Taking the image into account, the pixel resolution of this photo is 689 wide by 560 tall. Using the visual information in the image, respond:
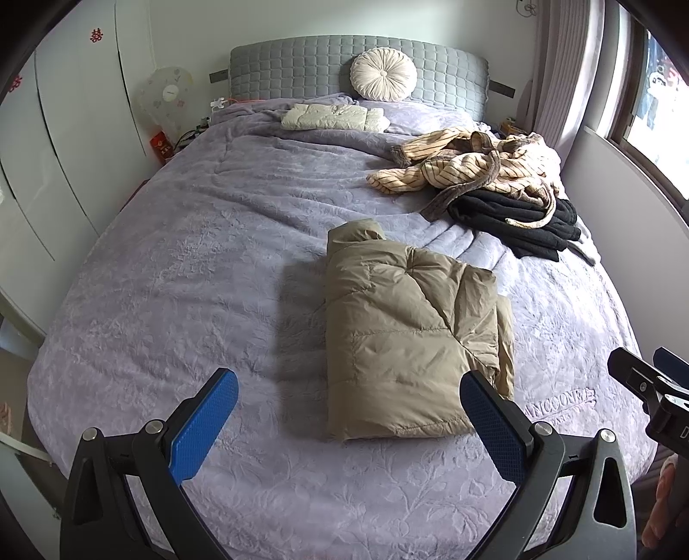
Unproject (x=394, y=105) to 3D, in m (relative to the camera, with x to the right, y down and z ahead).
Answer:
(0.261, -1.029, 1.176)

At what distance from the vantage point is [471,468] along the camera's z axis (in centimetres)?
28.9

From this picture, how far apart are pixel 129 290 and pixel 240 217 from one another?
0.356 m

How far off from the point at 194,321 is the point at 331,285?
0.285m

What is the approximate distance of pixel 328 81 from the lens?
119.7cm

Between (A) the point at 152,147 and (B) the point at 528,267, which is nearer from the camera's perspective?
(B) the point at 528,267

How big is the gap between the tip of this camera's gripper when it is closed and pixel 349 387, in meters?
0.188

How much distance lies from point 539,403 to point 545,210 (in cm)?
53.0

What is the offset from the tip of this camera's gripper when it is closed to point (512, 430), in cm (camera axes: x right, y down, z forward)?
(5.7, 1.3, -6.2)

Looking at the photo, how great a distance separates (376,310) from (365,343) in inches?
1.87

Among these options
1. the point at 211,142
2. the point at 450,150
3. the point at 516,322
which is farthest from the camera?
the point at 211,142

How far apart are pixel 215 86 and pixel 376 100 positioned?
3.874 ft

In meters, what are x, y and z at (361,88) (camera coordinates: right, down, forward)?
(0.082, -1.133, 1.147)

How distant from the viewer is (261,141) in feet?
3.313

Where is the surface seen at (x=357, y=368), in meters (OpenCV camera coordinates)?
(0.012, 0.092, 0.308)

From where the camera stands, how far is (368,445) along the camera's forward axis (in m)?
0.326

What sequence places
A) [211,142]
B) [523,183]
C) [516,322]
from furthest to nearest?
[211,142] > [523,183] > [516,322]

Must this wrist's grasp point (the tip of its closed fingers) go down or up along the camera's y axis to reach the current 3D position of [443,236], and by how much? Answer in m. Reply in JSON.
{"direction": "up", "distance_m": 0.168}

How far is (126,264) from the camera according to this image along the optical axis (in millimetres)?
545

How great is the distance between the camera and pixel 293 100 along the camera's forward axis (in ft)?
3.739

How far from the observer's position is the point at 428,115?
45.10 inches

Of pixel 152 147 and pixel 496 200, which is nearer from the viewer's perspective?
pixel 496 200

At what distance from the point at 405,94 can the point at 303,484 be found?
1691mm

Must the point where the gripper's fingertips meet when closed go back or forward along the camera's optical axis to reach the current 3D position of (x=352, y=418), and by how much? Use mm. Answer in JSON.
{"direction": "forward", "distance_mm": 155}

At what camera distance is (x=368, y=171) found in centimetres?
80.9

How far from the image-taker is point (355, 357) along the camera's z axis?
1.038 ft

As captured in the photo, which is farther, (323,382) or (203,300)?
(203,300)
